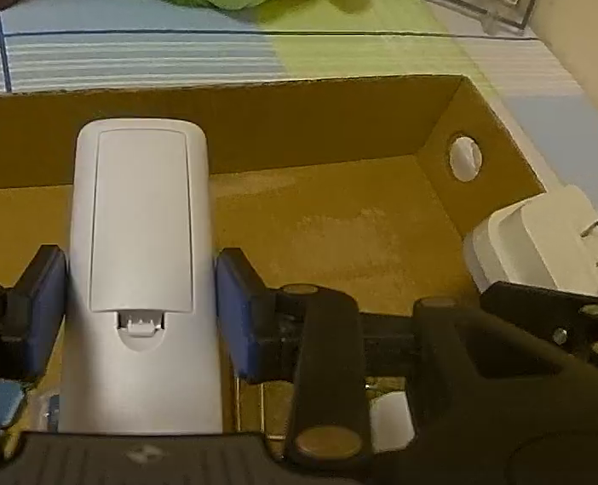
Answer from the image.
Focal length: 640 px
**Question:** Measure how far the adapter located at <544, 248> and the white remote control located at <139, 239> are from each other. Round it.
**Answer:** 5 inches

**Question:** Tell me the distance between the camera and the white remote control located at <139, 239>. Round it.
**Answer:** 6 inches

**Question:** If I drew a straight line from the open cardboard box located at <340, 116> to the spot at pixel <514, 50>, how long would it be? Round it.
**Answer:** 11 inches

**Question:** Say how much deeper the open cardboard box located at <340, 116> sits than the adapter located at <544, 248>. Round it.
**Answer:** 4 inches

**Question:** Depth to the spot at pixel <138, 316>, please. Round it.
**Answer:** 6 inches

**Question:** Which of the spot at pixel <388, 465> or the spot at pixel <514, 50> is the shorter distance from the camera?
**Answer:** the spot at pixel <388, 465>

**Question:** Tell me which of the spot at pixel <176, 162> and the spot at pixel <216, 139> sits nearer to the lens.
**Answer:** the spot at pixel <176, 162>

